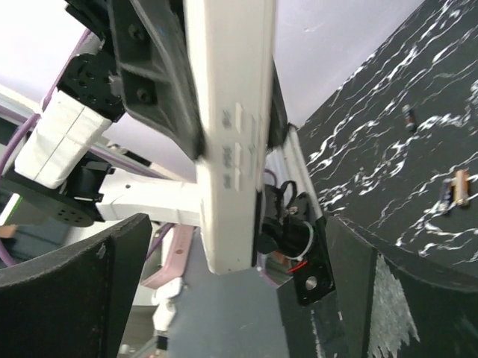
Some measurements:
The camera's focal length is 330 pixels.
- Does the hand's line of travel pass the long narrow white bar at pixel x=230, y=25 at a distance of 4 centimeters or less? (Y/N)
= N
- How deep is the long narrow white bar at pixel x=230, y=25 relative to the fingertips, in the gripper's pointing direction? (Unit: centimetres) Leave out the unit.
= 1.9
